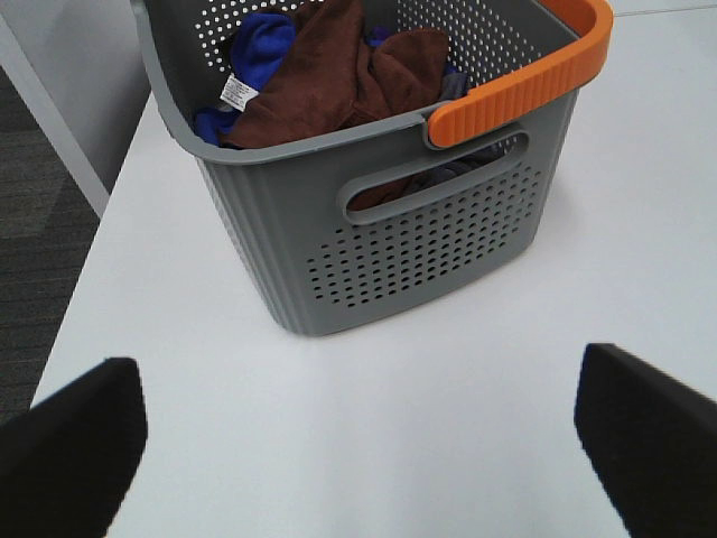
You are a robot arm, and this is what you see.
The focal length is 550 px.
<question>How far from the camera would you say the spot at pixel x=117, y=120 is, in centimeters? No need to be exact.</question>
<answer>about 64 centimeters</answer>
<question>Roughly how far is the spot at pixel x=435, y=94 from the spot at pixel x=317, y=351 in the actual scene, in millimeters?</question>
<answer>about 246 millimeters</answer>
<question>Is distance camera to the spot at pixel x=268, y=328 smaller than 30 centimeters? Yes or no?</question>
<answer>no</answer>
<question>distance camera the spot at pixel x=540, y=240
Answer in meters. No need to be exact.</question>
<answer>about 0.47 meters</answer>
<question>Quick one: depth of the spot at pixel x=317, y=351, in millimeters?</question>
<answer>about 416 millimeters</answer>
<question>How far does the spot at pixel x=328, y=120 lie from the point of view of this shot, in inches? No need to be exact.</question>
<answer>about 19 inches</answer>
